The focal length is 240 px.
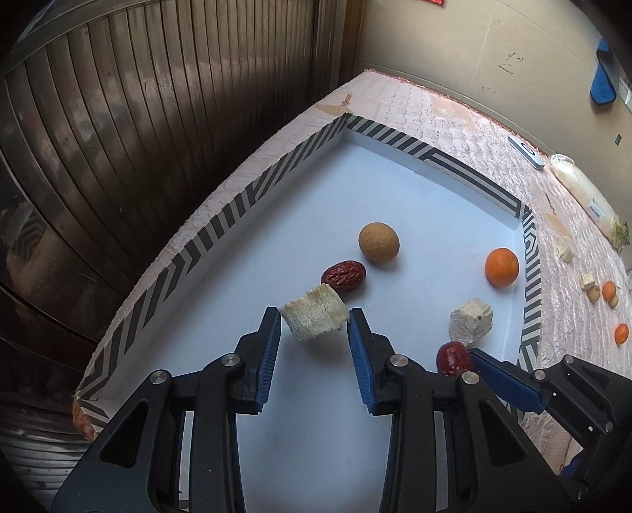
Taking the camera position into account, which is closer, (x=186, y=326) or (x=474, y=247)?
(x=186, y=326)

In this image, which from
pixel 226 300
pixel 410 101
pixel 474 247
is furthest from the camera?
pixel 410 101

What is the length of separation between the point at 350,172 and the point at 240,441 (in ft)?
0.753

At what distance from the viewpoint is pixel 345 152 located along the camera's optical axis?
0.235 metres

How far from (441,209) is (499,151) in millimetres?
276

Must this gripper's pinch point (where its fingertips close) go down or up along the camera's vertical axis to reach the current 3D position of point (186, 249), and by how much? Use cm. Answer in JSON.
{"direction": "up", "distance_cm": 4.0}

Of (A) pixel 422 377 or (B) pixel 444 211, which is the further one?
(B) pixel 444 211

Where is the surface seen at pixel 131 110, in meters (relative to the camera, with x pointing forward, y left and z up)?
(0.161, 0.184, 0.151)

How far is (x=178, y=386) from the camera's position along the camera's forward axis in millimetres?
67

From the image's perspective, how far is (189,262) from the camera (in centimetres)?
13.1

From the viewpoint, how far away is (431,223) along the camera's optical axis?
0.192 m

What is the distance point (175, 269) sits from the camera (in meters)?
0.123

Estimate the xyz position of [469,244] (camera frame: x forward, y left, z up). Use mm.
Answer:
(183, -138, 12)

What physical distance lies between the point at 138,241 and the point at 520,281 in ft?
1.352

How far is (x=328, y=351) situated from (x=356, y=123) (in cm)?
21.8

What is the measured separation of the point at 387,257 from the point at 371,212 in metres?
0.052

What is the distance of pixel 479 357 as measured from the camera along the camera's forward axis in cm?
9.7

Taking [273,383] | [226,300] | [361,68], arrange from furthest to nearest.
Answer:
1. [361,68]
2. [226,300]
3. [273,383]

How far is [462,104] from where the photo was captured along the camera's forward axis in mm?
426

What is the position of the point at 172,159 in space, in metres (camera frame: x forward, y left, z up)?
(0.251, 0.177, 0.124)

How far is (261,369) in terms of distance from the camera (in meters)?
0.076

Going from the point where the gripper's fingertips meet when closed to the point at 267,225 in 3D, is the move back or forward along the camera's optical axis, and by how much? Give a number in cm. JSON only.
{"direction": "forward", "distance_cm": 4.7}

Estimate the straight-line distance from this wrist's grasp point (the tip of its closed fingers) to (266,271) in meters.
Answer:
0.048

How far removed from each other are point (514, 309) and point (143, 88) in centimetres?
40.7

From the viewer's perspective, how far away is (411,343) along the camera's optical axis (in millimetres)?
137

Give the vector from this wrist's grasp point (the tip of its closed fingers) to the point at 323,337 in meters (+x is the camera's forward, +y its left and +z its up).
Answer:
(0.007, -0.007, -0.012)
